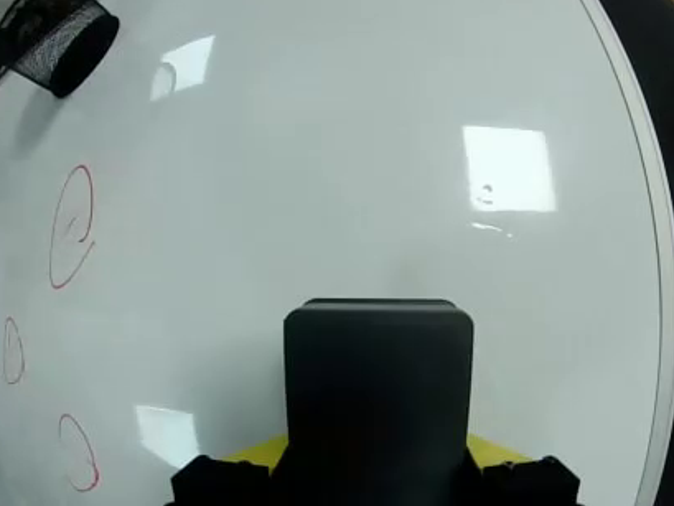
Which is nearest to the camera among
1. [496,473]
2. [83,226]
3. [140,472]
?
[496,473]

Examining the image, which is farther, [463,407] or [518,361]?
[518,361]

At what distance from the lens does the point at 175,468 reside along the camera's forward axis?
5.61 inches

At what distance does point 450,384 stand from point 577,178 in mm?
117

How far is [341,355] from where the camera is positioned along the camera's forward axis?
0.262ft

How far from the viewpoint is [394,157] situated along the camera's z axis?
143mm

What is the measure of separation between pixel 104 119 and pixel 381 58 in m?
0.177

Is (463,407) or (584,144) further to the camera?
(584,144)

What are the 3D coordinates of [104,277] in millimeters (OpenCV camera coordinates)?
(-131, 8, 163)

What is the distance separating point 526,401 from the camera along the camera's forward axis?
0.119m

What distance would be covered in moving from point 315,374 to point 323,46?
6.20 inches

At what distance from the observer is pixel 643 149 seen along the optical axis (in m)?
0.123

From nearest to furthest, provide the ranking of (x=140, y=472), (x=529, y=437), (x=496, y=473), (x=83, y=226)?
1. (x=496, y=473)
2. (x=529, y=437)
3. (x=140, y=472)
4. (x=83, y=226)

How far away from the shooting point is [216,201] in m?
0.155

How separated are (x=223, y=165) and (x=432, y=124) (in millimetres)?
97

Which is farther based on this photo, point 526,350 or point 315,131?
point 315,131

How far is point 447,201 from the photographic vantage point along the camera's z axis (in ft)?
0.448

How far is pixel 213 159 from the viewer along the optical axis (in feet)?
0.520

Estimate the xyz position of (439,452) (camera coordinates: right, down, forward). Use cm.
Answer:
(2.6, 5.0, 7.5)

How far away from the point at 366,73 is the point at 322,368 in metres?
0.136

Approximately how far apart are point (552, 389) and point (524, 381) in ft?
0.049

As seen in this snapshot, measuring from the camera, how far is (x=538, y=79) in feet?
0.450

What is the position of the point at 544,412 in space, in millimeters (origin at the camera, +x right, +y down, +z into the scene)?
(88, 66, 117)
